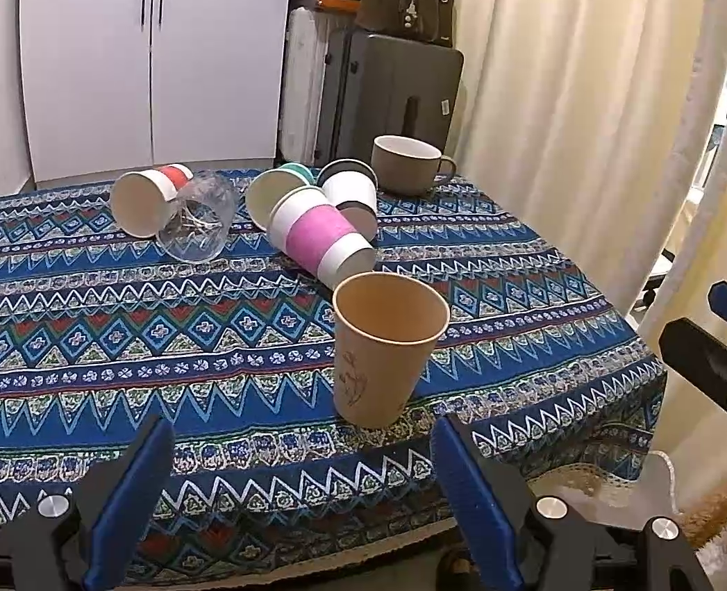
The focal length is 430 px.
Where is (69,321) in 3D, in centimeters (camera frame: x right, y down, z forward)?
(-24.7, 2.0, 30.1)

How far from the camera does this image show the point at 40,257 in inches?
14.13

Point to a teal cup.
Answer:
[279,188]

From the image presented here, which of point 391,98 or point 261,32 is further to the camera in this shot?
point 261,32

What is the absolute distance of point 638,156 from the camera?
0.793m

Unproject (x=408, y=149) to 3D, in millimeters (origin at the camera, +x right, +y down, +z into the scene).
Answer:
(74, -225, 638)

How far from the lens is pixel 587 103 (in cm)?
89.6

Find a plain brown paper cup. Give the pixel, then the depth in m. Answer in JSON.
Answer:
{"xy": [387, 348], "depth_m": 0.230}

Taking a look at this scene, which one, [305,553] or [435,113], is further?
[435,113]

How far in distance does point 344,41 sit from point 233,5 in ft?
1.569

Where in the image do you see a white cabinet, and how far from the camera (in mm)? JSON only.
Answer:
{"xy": [157, 7], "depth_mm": 1127}

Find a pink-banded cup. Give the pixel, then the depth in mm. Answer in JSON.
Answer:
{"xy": [324, 240], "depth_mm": 374}

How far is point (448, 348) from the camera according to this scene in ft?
1.208

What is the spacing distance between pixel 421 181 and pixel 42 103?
144.1 cm

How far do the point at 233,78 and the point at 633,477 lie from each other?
165.6cm

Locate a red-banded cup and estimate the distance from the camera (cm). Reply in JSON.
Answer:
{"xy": [147, 195], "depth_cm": 39.5}

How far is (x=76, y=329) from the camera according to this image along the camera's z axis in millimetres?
296

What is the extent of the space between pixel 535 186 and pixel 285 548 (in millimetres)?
1123

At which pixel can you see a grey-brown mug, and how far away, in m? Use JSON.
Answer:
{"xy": [407, 164], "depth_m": 0.577}

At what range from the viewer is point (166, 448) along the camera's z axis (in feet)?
0.332

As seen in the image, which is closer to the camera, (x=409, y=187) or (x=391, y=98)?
(x=409, y=187)

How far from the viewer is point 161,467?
96 millimetres

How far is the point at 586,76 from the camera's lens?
0.873 m
